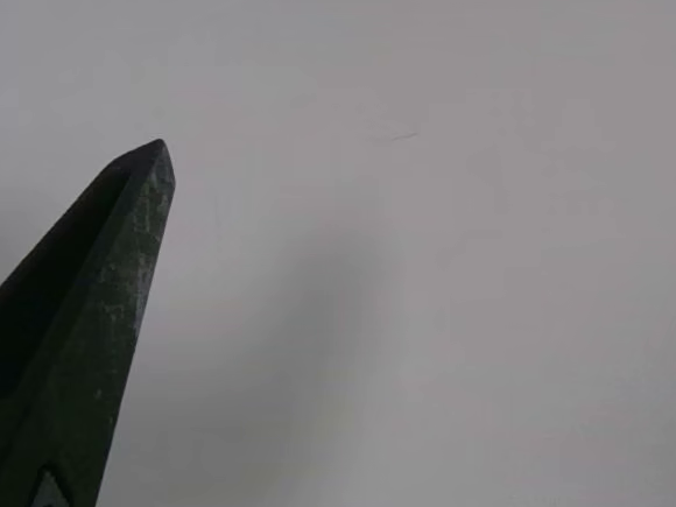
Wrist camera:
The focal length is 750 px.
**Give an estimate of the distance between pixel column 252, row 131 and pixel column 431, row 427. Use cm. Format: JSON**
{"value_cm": 12.2}

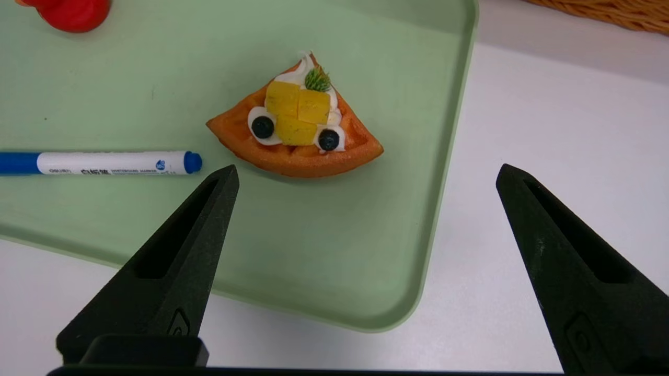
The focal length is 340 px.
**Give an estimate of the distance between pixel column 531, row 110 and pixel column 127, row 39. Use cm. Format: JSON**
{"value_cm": 30.7}

